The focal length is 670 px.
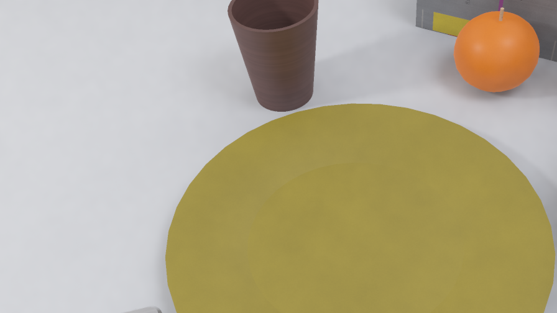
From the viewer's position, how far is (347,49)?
584mm

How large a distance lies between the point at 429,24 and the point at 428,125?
0.451 ft

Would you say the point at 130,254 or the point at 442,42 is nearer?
the point at 130,254

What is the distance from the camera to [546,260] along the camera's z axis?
0.394 metres

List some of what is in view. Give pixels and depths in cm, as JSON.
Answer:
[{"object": "plate", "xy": [360, 221], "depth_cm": 44.4}, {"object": "cup", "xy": [277, 49], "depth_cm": 48.2}]

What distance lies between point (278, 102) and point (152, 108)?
109 mm

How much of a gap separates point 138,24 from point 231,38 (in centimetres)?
10.0

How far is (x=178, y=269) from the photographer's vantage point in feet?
1.375

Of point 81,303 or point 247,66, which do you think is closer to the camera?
point 81,303

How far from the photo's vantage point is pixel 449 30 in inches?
22.73

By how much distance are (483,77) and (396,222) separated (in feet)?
0.454

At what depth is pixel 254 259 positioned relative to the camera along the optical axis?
0.432 m

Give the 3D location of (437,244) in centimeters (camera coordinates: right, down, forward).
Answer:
(10.1, 5.6, 42.4)

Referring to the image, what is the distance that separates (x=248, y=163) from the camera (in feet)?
1.581

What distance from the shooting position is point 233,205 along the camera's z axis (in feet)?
1.506

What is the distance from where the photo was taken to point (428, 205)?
0.447 metres

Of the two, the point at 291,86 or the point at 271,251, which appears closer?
the point at 271,251

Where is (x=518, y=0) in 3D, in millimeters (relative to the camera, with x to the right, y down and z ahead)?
(188, -122, 523)
